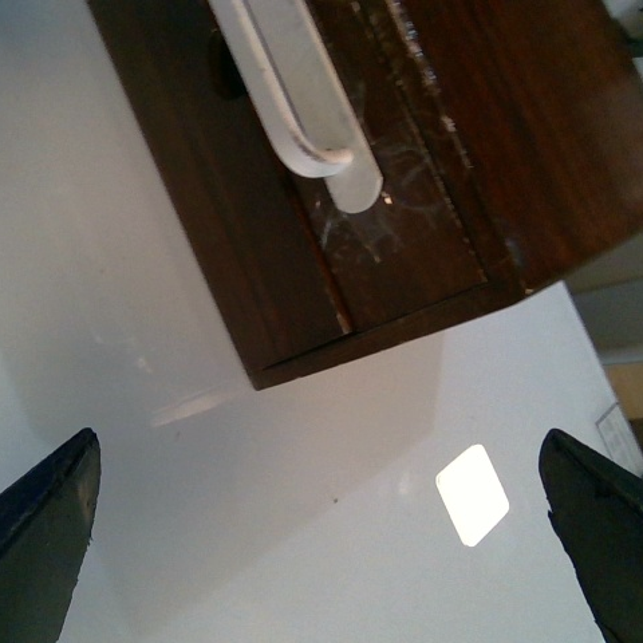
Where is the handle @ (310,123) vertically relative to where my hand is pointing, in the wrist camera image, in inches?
up 1.1 inches

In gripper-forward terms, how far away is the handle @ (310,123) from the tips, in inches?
approximately 7.3 inches

